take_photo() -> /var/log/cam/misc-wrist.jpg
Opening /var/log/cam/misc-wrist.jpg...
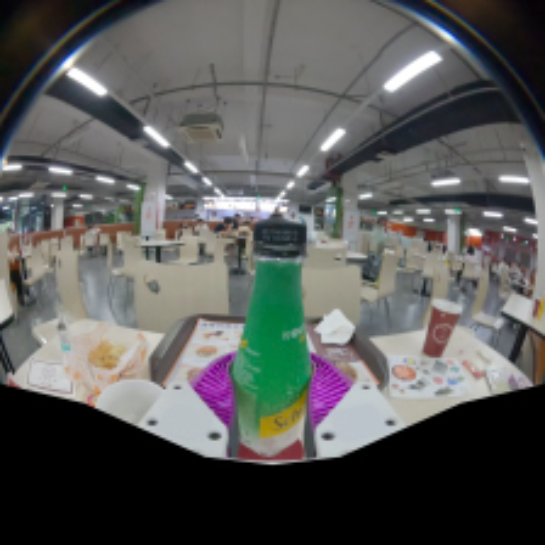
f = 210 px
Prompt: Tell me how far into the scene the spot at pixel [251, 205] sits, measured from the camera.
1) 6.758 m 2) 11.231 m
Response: 1) 6.758 m

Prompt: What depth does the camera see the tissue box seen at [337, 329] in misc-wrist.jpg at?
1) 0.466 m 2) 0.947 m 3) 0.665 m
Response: 1) 0.466 m

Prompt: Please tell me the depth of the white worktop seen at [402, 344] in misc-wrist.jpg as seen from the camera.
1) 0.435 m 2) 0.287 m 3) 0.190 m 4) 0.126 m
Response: 1) 0.435 m

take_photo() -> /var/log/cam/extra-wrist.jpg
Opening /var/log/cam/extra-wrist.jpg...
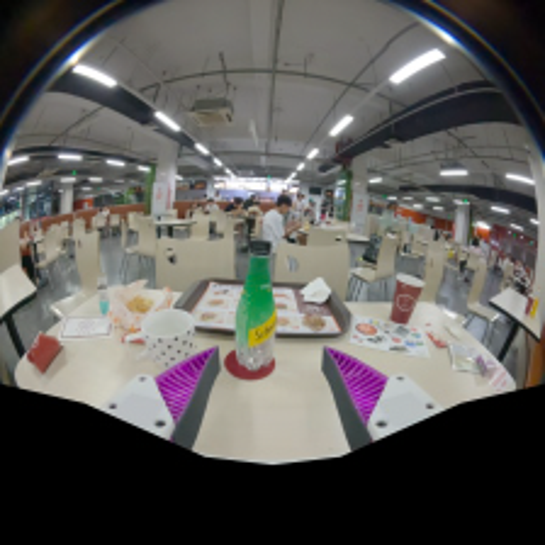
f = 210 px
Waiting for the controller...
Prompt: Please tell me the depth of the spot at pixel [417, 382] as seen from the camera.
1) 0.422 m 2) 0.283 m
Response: 2) 0.283 m

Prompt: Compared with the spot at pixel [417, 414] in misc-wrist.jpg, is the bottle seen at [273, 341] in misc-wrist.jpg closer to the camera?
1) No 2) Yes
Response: 2) Yes

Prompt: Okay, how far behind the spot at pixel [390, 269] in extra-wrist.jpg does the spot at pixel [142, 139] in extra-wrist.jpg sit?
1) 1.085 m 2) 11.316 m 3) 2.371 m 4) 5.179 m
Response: 3) 2.371 m

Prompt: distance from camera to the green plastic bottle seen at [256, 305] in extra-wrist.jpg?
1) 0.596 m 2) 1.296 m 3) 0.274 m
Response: 3) 0.274 m

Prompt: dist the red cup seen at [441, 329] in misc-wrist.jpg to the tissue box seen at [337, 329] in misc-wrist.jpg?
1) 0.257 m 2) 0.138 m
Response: 1) 0.257 m

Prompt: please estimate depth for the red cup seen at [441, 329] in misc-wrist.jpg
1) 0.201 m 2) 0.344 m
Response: 2) 0.344 m

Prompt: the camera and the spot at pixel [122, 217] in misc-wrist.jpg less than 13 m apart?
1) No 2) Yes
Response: 2) Yes

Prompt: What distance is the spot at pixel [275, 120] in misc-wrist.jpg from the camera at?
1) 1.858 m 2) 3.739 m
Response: 2) 3.739 m

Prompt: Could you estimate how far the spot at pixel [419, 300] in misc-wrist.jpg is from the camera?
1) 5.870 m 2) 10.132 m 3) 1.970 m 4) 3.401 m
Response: 4) 3.401 m

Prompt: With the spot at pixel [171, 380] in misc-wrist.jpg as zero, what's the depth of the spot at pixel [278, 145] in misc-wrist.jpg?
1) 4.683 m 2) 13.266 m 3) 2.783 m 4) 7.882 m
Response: 1) 4.683 m

